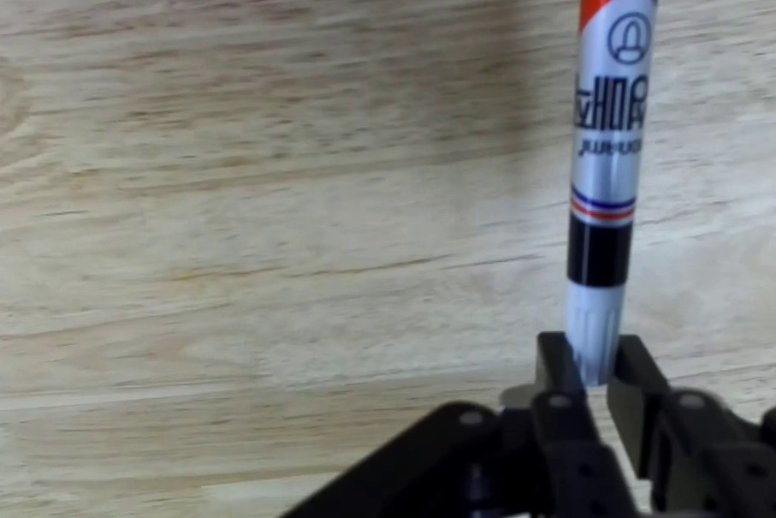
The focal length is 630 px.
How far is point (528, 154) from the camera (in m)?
0.224
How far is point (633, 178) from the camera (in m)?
0.140
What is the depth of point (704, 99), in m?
0.216
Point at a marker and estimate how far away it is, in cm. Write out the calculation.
Position in the image: (607, 221)
Endpoints: (572, 183), (636, 189)
Apparent size = sqrt((636 - 572)^2 + (189 - 183)^2) = 64 px
Physical size ≈ 1.4 cm
Depth = focal length * physical size / apparent size = 630 * 1.4 / 64 = 13.8 cm
